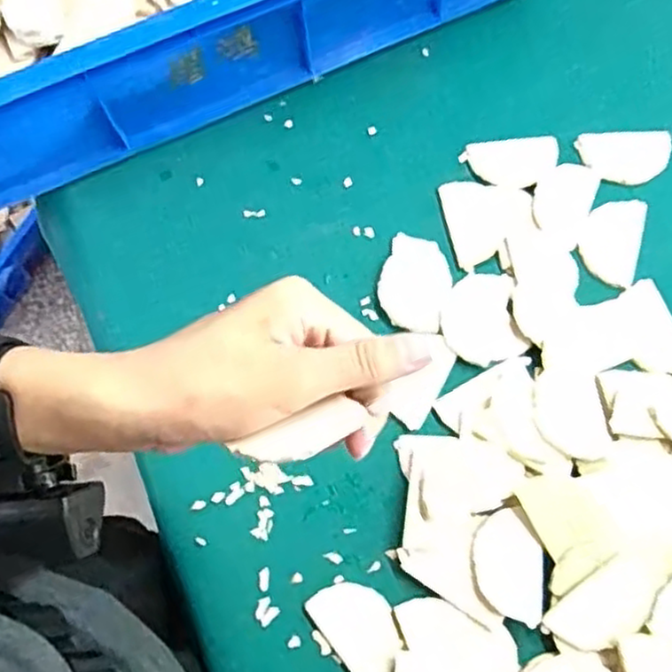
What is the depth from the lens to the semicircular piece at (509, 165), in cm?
55.6
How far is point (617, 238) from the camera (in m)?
0.531
